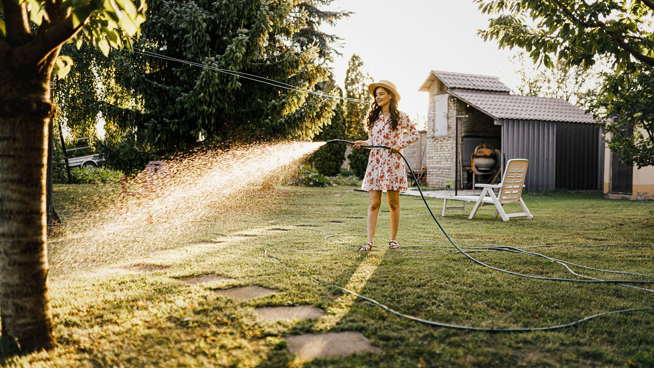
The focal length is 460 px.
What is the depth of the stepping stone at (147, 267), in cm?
374.8
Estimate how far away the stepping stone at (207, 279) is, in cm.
333.8
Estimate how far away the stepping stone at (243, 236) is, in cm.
545.7
